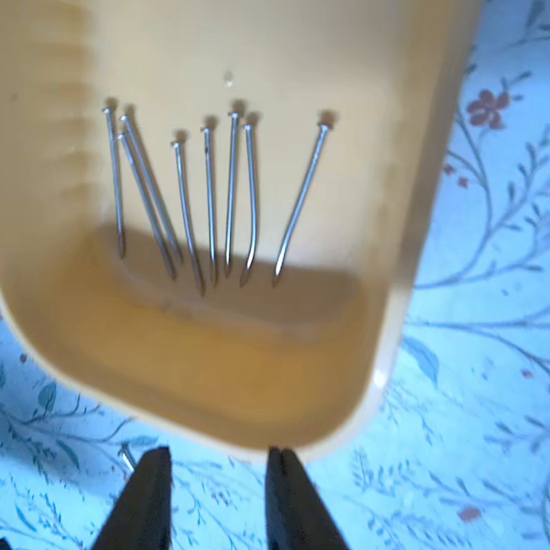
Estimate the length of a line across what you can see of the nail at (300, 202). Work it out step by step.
Physical span ≈ 7.1 cm
Endpoints: (275, 283), (325, 123)
Span in the image = √((325 - 275)² + (283 - 123)²) = 168 px
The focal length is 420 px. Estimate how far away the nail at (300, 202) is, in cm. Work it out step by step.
Distance = focal length · physical span / span in the image = 420 · 7.1 / 168 = 17.8 cm
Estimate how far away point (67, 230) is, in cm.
21.2
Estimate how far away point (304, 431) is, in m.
0.149
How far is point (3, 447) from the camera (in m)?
0.334
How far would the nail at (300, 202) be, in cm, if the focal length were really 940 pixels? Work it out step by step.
Distance = focal length · physical span / span in the image = 940 · 7.1 / 168 = 39.7 cm
